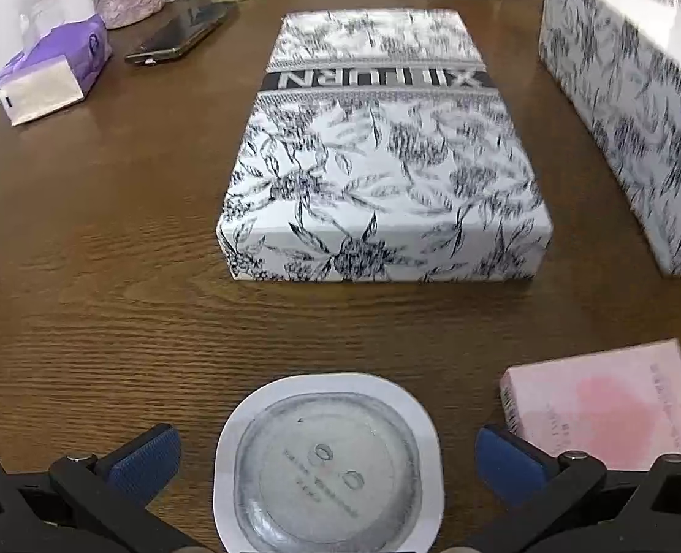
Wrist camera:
Operator: Let me know the depth of the point at column 293, row 167.
A) 22.3 centimeters B) 66.9 centimeters C) 38.7 centimeters D) 115.7 centimeters
Robot: A
Operator: Measure the point at column 660, row 56 to the small round white tin at column 327, row 468, straight line.
A) 49.6 centimeters B) 25.2 centimeters
Robot: B
Operator: Quick one: depth of the small round white tin at column 327, row 468?
A) 12.9 centimeters B) 26.1 centimeters
Robot: A
Operator: what is the distance from camera to the point at column 48, row 108 minus the distance to the point at column 350, row 301
A) 4.9 centimeters B) 7.1 centimeters C) 15.4 centimeters D) 10.5 centimeters
Robot: C
